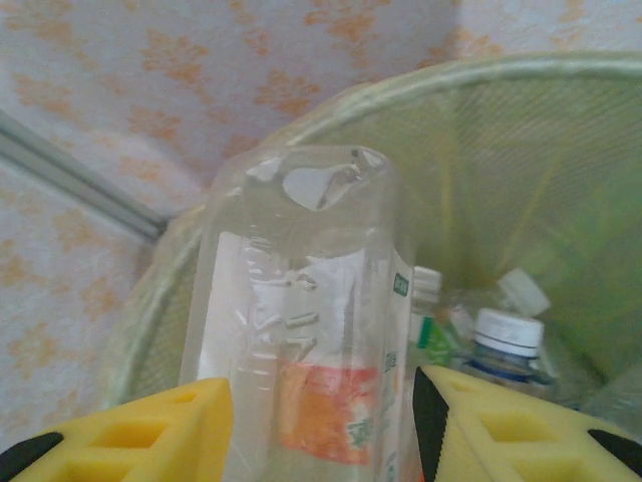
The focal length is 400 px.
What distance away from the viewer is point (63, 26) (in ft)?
0.94

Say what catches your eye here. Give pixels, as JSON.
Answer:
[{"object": "orange-and-white label", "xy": [329, 412]}]

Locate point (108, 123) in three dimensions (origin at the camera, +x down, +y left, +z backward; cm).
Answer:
(-11.8, 20.5, -38.7)

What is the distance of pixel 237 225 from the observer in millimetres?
161

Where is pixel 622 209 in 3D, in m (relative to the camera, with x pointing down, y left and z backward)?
(-0.014, -0.129, -0.164)

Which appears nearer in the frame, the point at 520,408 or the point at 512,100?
the point at 520,408

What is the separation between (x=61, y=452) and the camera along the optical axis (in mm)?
60

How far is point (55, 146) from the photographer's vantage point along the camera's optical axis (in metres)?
0.43

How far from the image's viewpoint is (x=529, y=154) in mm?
165

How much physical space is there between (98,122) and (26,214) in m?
0.14

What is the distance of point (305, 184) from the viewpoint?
163mm

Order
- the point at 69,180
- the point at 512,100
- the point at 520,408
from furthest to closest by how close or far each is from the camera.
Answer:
the point at 69,180
the point at 512,100
the point at 520,408

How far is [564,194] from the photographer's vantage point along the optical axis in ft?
0.58

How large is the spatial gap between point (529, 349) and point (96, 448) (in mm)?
200

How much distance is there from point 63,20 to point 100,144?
0.16 meters

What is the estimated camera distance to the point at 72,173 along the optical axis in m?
0.45

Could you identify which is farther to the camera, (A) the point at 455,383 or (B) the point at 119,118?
(B) the point at 119,118

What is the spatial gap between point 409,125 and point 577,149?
6.6 centimetres
